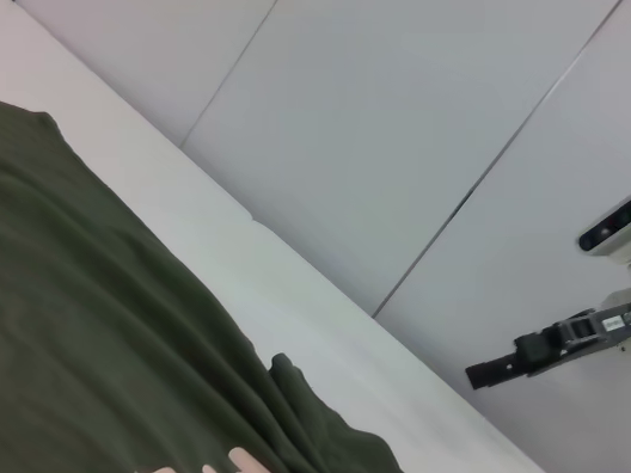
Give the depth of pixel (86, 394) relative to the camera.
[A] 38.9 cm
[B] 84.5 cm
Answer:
A
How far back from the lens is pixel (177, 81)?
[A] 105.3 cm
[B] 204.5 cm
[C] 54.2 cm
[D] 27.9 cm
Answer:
A
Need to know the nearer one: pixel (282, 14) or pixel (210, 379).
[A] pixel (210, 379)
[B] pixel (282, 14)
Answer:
A
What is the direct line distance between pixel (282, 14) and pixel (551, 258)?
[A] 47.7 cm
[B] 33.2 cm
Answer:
A
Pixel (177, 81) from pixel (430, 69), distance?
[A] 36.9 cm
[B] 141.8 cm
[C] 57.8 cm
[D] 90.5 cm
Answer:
A
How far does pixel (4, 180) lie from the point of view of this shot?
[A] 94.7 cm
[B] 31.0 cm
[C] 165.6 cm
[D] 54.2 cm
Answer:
D
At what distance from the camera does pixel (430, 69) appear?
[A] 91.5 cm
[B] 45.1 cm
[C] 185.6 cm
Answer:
A
